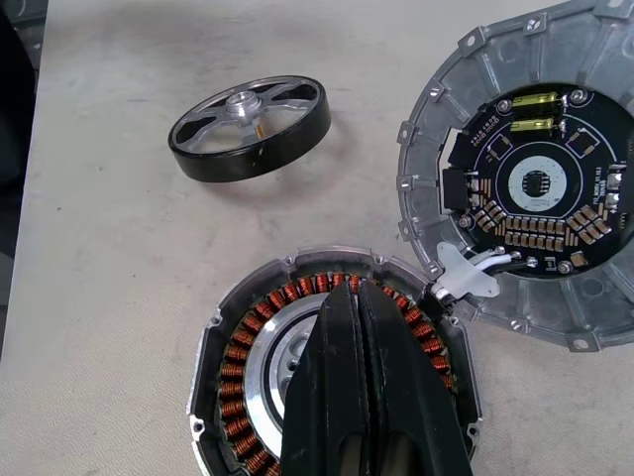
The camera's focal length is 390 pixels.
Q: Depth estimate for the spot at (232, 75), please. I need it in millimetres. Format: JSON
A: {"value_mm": 273}
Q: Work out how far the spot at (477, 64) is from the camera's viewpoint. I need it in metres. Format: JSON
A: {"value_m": 0.108}
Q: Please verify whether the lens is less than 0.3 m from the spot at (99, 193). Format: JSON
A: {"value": true}
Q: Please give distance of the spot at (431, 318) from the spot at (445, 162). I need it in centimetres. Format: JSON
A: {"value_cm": 5.4}
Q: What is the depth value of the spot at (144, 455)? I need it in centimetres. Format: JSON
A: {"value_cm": 14.1}
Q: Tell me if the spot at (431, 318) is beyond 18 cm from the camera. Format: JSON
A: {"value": false}
